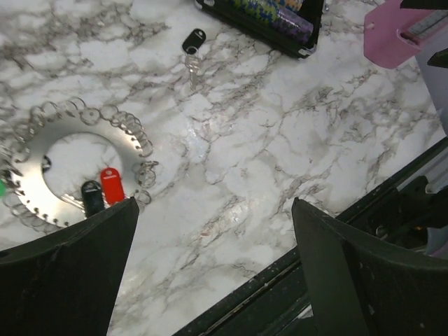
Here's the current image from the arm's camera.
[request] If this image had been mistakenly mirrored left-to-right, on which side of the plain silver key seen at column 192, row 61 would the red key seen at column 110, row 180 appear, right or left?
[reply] right
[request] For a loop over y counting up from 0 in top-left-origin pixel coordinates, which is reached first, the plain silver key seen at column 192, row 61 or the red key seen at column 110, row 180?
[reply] the plain silver key
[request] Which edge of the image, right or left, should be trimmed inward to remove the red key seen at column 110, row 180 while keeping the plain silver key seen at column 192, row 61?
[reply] left
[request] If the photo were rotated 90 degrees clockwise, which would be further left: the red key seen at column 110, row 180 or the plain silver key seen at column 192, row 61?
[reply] the red key
